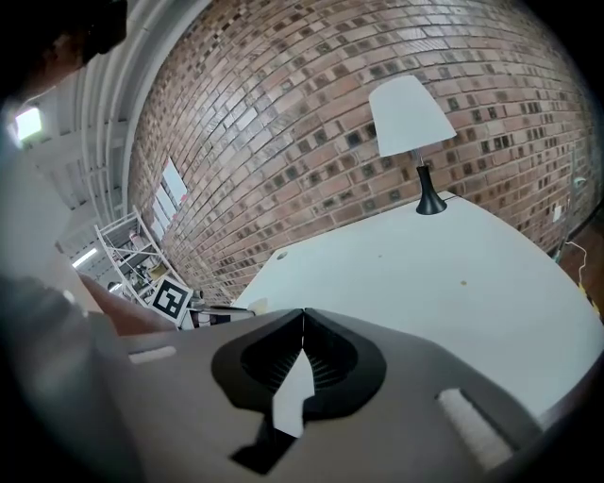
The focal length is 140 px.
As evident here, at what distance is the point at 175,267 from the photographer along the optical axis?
1.521m

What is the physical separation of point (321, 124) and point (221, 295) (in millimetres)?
1674

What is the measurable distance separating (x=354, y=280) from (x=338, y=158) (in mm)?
419

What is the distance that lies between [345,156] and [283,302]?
51.2cm

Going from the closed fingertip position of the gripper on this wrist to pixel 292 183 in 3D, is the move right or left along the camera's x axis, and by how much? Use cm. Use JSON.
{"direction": "left", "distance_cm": 4.3}

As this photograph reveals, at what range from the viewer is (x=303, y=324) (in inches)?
3.91

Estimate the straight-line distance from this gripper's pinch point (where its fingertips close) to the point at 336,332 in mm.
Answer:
45

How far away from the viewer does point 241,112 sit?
460mm

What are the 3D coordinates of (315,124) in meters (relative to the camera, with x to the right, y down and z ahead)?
(0.040, -0.409, 0.426)

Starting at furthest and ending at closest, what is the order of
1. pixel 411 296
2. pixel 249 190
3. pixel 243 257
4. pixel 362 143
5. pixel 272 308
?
1. pixel 243 257
2. pixel 249 190
3. pixel 362 143
4. pixel 272 308
5. pixel 411 296

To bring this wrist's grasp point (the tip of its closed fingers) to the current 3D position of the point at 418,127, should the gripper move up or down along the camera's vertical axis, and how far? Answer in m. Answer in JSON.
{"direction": "up", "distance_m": 0.294}

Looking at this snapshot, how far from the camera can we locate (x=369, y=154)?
427 mm

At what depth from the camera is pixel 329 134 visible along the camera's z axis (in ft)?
1.420

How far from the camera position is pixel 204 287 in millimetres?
1421

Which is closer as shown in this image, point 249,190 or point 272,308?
point 272,308

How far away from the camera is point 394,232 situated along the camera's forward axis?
0.363m

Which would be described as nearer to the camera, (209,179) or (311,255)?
(311,255)

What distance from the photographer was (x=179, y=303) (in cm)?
17.8

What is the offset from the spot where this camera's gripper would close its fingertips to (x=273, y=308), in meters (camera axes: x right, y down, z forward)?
(-0.074, 0.127, 0.241)

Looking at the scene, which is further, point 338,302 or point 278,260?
point 278,260

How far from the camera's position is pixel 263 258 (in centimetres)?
83.3

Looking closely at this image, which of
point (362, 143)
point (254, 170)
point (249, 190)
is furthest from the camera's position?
point (249, 190)

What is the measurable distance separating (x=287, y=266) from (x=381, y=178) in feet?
1.548

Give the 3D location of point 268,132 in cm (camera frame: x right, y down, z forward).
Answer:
(-14.2, -42.4, 48.2)

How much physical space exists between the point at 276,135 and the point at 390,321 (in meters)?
0.656

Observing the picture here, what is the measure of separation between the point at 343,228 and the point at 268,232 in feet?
1.251

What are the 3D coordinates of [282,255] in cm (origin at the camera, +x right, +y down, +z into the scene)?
(-10.0, 7.4, 64.8)
